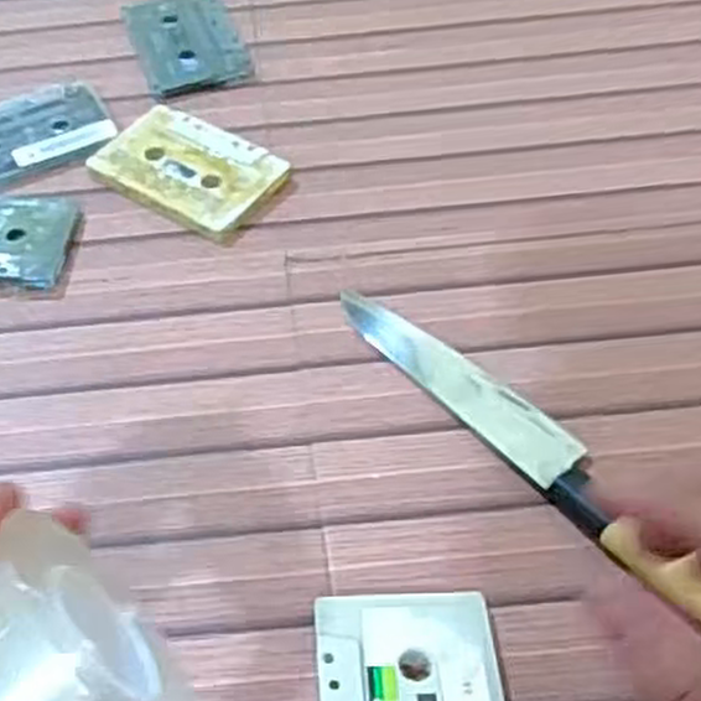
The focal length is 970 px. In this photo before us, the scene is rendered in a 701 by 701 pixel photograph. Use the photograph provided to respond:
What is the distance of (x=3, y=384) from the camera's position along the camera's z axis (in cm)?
44.4

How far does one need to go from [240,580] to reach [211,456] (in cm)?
6.1

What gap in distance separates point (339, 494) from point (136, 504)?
0.280 ft

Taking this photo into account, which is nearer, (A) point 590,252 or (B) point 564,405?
(B) point 564,405

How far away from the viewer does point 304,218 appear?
20.59 inches

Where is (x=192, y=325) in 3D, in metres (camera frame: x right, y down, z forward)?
(-0.079, -0.012, 0.471)

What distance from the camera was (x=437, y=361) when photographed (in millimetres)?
453

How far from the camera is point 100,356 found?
45.6 cm

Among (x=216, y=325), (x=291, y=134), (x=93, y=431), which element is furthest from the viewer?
(x=291, y=134)

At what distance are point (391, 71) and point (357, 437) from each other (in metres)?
0.281

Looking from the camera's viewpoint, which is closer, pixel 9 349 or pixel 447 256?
pixel 9 349

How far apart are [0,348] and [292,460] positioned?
0.159 m

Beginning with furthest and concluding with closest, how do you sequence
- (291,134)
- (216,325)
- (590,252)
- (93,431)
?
1. (291,134)
2. (590,252)
3. (216,325)
4. (93,431)

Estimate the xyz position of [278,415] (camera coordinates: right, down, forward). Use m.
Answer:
(-0.034, 0.029, 0.433)

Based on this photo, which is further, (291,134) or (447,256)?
(291,134)

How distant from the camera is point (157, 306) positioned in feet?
1.573

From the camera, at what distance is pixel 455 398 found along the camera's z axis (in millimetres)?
437

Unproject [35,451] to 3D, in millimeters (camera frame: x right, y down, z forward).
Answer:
(-137, 44, 408)

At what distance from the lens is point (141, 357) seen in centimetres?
45.7

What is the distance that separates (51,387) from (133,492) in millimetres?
78

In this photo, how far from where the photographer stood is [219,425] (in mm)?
428

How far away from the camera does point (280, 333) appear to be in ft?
1.534

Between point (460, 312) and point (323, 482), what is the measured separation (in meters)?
0.117
